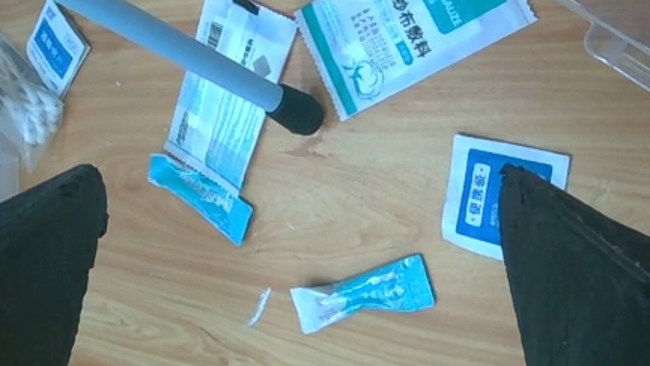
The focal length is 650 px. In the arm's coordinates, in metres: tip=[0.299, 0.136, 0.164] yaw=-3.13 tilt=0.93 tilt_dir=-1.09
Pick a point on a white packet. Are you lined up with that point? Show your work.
White packet: pixel (431, 2)
Going straight down, the gripper lands at: (494, 121)
Gap right in the picture ≈ -0.027 m
Gap up in the picture ≈ 0.051 m
Picture right, in the arm's axes = (cos(yaw), sin(yaw)) = (cos(-3.13), sin(-3.13)) = (-1.000, -0.012)
Picture up, in the arm's axes = (-sin(yaw), cos(yaw)) = (0.012, -1.000)
Move = gap right · picture right + gap up · picture up = -0.027 · (-1.000, -0.012) + 0.051 · (0.012, -1.000) = (0.028, -0.051) m
Target = tip + move = (0.299, 0.136) + (0.028, -0.051) = (0.327, 0.085) m
Distance to move = √(0.028² + (-0.051)²) = 0.058 m
Lined up (within 0.02 m)? 0.058 ≥ 0.02, so no
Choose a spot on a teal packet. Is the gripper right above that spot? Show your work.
Teal packet: pixel (390, 288)
Going straight down, the gripper lands at: (494, 121)
Gap right in the picture ≈ -0.048 m
Gap up in the picture ≈ -0.082 m
Picture right, in the arm's axes = (cos(yaw), sin(yaw)) = (cos(-3.13), sin(-3.13)) = (-1.000, -0.012)
Picture up, in the arm's axes = (-sin(yaw), cos(yaw)) = (0.012, -1.000)
Move = gap right · picture right + gap up · picture up = -0.048 · (-1.000, -0.012) + (-0.082) · (0.012, -1.000) = (0.047, 0.083) m
Target = tip + move = (0.299, 0.136) + (0.047, 0.083) = (0.346, 0.219) m
Distance to move = √(0.047² + 0.083²) = 0.095 m
Lined up (within 0.02 m)? 0.095 ≥ 0.02, so no
